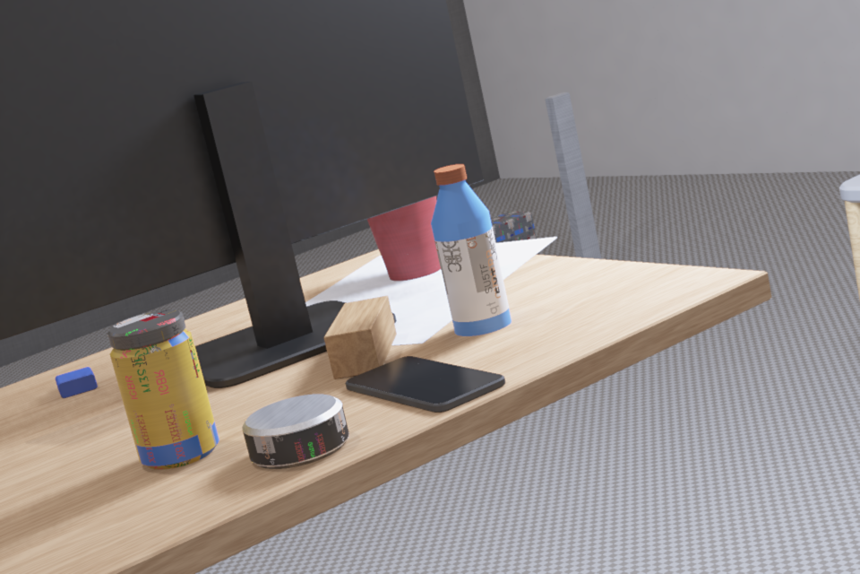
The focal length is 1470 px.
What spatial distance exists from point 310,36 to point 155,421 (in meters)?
0.504

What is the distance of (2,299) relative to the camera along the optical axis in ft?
4.629

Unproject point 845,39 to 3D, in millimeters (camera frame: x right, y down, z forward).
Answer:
(1327, -791, 4711)

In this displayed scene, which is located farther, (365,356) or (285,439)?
(365,356)

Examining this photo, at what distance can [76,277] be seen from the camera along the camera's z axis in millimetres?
1448

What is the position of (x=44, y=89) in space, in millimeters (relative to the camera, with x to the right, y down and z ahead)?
(-370, -189, 1414)

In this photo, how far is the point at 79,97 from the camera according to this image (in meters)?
1.433

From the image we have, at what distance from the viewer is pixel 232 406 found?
1396 mm

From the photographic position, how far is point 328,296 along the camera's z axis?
1.751 meters

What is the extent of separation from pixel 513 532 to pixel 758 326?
1.099m

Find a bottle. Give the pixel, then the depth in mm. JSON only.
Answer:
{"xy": [468, 256], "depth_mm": 1431}

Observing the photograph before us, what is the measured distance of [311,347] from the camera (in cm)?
150.2

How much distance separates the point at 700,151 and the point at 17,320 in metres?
4.145

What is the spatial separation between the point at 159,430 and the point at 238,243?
31.9 centimetres

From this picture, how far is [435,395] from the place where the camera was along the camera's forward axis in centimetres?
126.6

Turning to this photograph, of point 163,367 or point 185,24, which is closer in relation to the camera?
point 163,367

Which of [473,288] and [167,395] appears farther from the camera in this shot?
[473,288]

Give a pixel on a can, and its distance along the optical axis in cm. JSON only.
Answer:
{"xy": [296, 431], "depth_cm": 118.2}

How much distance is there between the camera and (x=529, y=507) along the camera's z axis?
2724mm
